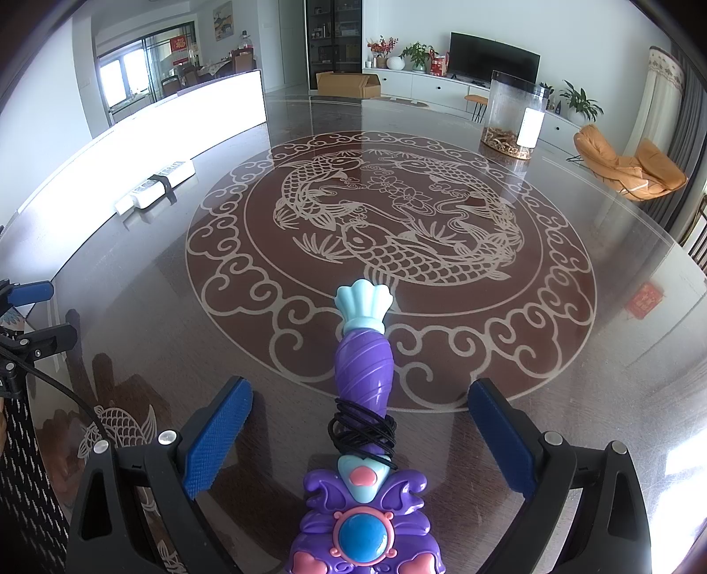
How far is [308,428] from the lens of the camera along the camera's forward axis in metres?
0.108

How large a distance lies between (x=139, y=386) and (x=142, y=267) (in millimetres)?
108

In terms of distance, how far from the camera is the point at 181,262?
0.557 ft

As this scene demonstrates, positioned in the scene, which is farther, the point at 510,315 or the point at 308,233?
the point at 308,233

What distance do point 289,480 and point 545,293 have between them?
7.23 inches

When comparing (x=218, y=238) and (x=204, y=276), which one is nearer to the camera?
(x=204, y=276)

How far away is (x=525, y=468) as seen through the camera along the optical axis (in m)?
0.056

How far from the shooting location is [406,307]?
14.6 centimetres

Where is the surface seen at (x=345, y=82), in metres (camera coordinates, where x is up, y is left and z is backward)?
(2.219, 0.128, -2.069)

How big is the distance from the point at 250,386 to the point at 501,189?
0.901ft

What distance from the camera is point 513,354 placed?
0.127 meters

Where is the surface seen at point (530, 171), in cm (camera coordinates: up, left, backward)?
(17.2, -22.4, -27.2)

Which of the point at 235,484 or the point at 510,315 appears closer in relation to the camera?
the point at 235,484

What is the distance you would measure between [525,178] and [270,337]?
0.324 meters

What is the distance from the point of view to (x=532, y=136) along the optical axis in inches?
10.54

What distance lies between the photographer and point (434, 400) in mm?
115

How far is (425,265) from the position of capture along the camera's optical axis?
0.541 ft

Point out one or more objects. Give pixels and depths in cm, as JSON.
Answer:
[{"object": "toy wand", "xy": [363, 380], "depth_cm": 9.3}, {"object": "dark table", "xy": [133, 309], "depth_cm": 14.5}]
